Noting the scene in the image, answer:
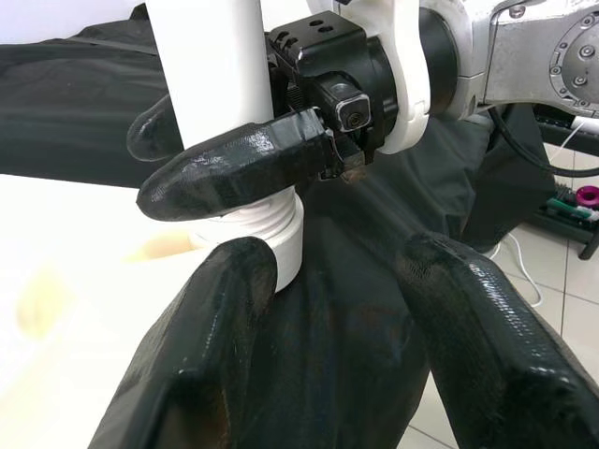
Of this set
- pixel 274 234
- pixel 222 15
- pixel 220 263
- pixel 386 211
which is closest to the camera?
pixel 220 263

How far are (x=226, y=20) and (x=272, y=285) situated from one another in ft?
0.274

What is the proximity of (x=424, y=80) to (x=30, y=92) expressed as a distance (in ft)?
1.306

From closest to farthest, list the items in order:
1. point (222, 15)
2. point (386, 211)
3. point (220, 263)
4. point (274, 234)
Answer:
point (220, 263), point (222, 15), point (274, 234), point (386, 211)

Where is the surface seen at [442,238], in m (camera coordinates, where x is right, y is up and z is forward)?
(0.032, -0.004, 0.087)

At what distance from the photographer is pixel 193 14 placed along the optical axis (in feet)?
0.383

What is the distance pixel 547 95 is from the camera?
0.523 feet

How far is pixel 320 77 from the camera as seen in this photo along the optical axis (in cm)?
13.2

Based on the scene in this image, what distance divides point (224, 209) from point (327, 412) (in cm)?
8.2

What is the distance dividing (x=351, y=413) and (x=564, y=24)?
6.57 inches

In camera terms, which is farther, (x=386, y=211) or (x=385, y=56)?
(x=386, y=211)

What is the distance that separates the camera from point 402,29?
13.4 cm

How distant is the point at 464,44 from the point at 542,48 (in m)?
0.031

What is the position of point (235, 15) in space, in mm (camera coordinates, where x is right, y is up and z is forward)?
(-21, 65, 119)

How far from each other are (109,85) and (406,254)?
38.5 cm

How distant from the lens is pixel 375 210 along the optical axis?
223mm

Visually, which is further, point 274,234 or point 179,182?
point 274,234

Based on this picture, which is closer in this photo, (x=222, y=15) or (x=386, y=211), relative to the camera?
(x=222, y=15)

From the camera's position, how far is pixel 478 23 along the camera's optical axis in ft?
0.484

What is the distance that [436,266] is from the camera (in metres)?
0.078

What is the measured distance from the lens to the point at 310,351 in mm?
154

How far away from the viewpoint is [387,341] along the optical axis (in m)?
0.158

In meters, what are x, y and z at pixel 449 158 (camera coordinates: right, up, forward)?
(0.111, 0.048, 0.285)
